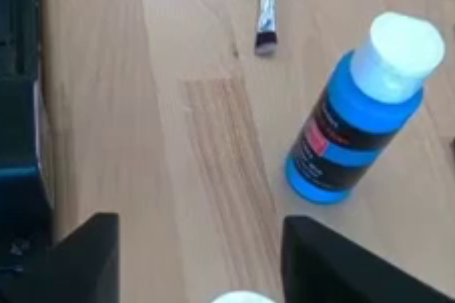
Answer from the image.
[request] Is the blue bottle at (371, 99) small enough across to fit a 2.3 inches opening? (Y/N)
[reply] Y
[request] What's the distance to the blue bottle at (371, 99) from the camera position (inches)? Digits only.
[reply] 9
